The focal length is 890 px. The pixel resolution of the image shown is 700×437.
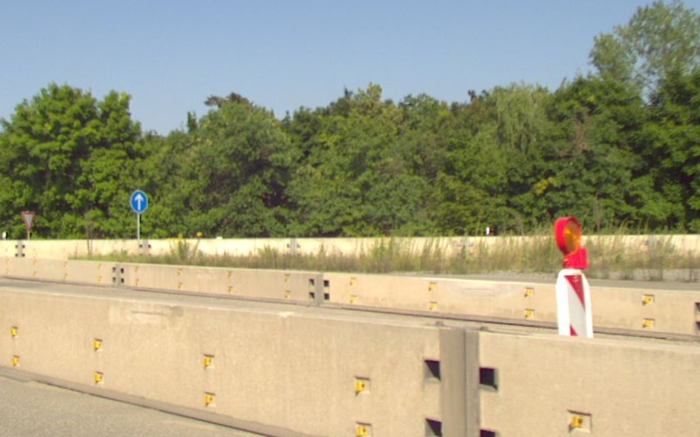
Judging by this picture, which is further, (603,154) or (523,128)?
(523,128)

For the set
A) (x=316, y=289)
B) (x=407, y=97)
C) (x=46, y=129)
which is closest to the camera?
(x=316, y=289)

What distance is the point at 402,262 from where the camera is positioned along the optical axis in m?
24.3

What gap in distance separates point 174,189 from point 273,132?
22.0 ft

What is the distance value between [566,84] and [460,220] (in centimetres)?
1452

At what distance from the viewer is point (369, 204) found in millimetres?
41534

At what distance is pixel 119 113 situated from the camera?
47835 millimetres

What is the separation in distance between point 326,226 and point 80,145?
14312mm

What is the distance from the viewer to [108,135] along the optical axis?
156ft

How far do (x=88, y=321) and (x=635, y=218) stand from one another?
4560cm

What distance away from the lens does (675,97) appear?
1721 inches

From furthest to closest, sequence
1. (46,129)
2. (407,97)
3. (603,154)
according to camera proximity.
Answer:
(407,97) → (46,129) → (603,154)

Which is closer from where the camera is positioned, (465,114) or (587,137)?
(587,137)

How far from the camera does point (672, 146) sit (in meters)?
41.8

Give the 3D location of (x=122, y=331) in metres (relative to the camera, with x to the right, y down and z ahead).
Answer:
(-1.91, 0.92, 7.30)

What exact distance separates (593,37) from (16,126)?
3130cm

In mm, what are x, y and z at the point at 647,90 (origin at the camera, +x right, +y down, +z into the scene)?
(15431, -6531, 49151)

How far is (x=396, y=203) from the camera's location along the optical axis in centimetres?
4119

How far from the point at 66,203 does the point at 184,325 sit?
44.1m

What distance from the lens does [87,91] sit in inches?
1890

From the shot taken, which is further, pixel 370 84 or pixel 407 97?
pixel 407 97

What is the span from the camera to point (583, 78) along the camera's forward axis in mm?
44245

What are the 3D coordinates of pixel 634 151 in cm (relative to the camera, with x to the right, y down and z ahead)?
(1291, -301, 4301)
